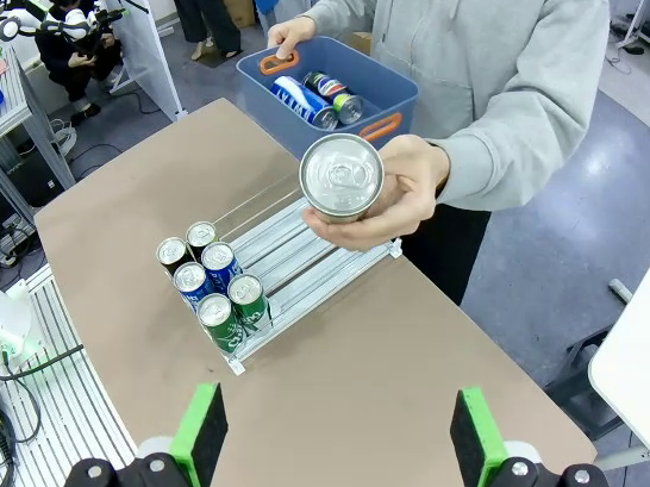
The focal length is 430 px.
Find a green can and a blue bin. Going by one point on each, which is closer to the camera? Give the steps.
Green can: at (217, 317), depth ~ 59.8 cm
Blue bin: at (388, 88), depth ~ 66.7 cm
Compare the depths: 59.8 < 66.7
Closer to the camera: green can
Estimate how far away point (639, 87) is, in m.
2.673
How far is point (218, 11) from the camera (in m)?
2.263
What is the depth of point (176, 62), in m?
2.656
